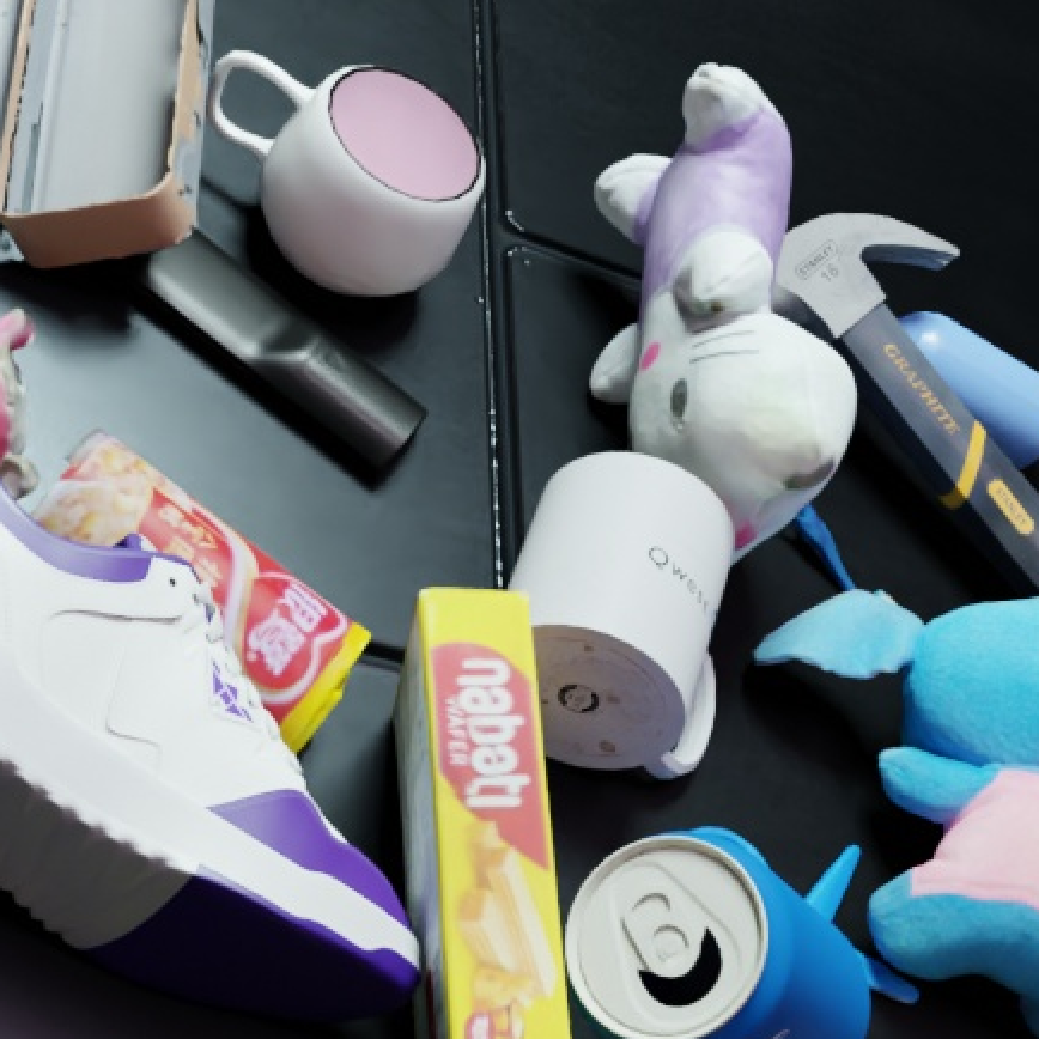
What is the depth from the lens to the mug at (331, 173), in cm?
92.4
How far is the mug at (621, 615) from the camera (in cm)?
88.8
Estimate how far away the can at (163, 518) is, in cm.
77.8
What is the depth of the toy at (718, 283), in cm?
95.5
